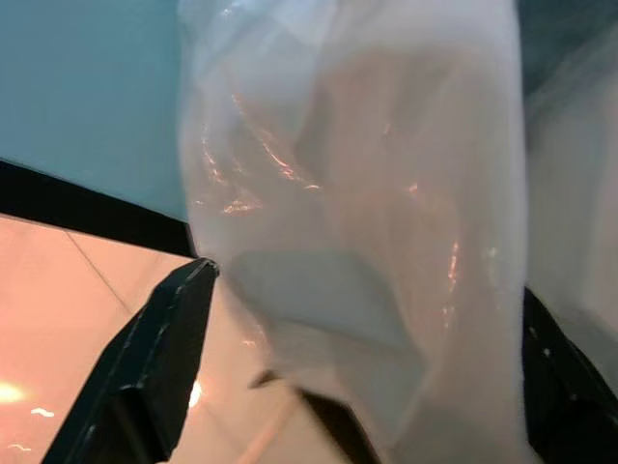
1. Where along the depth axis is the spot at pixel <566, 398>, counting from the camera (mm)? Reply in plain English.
About 72 millimeters.
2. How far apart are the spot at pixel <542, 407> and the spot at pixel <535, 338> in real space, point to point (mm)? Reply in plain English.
13 millimeters
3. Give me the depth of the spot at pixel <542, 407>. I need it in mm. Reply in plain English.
I'd say 78 millimeters.
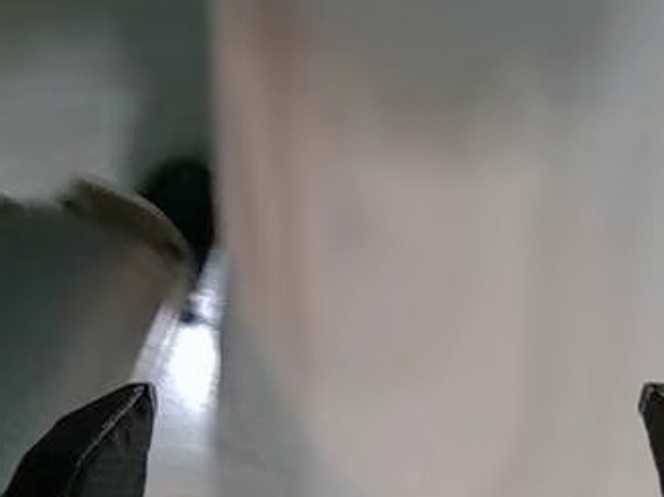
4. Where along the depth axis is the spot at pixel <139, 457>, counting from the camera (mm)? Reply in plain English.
About 103 millimeters.
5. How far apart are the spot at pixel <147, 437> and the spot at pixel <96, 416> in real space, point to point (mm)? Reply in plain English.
11 millimeters
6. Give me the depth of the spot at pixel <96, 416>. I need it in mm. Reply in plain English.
I'd say 98 millimeters.
